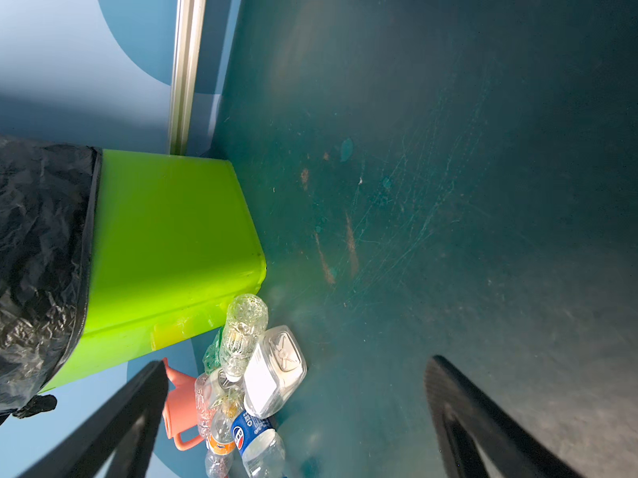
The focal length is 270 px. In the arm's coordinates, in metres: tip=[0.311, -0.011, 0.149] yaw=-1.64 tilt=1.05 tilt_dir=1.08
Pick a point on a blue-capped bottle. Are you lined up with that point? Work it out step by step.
Blue-capped bottle: at (254, 434)
Going straight down, the gripper lands at: (467, 293)
Gap right in the picture ≈ -0.251 m
Gap up in the picture ≈ -0.271 m
Picture right, in the arm's axes = (cos(yaw), sin(yaw)) = (cos(-1.64), sin(-1.64)) = (-0.069, -0.998)
Picture up, in the arm's axes = (-sin(yaw), cos(yaw)) = (0.998, -0.069)
Move = gap right * picture right + gap up * picture up = -0.251 * (-0.069, -0.998) + (-0.271) * (0.998, -0.069) = (-0.253, 0.269) m
New position = tip + move = (0.311, -0.011) + (-0.253, 0.269) = (0.058, 0.258) m
Distance to move = sqrt((-0.253)^2 + 0.269^2) = 0.369 m
Lined up (within 0.02 m)? 0.369 >= 0.02, so no
